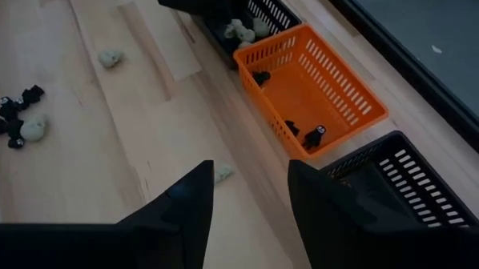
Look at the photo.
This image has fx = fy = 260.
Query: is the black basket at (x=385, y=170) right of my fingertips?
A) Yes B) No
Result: A
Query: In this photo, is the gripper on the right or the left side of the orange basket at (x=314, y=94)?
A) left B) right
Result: A
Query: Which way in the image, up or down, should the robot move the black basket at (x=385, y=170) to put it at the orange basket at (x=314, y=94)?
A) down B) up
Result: B
